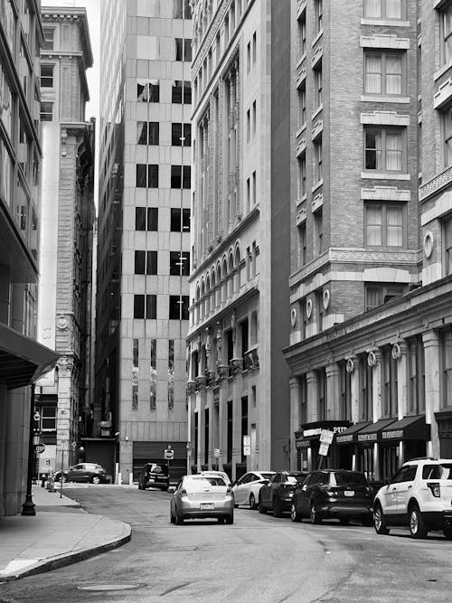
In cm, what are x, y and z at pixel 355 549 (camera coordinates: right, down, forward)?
(244, 467, 2102)

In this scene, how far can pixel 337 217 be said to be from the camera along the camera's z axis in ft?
173

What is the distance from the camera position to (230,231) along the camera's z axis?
254ft

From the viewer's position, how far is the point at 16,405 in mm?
35344

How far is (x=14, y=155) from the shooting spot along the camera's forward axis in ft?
103

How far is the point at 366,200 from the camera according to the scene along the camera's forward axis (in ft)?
175

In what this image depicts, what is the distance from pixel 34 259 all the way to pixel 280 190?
1175 inches

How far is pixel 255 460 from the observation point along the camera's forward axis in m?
67.1

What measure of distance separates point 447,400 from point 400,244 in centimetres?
1575

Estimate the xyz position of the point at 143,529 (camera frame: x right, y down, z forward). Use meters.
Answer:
(-2.23, 6.14, 30.08)

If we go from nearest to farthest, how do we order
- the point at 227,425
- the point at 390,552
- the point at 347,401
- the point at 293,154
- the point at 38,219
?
1. the point at 390,552
2. the point at 38,219
3. the point at 347,401
4. the point at 293,154
5. the point at 227,425

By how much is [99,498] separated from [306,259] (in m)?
16.2

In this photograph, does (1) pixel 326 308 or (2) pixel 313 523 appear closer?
(2) pixel 313 523

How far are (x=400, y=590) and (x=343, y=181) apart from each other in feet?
133

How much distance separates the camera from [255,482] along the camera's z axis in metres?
45.1

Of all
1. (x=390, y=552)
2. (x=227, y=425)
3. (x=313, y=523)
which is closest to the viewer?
(x=390, y=552)

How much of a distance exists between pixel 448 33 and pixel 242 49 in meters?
36.8

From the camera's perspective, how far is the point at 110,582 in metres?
15.4

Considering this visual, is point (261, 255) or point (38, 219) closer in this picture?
point (38, 219)

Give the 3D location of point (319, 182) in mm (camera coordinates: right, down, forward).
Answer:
(4662, -5946, 55562)

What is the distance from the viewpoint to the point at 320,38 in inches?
2211

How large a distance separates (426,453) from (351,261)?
14389mm

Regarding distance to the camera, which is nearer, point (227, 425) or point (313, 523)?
point (313, 523)
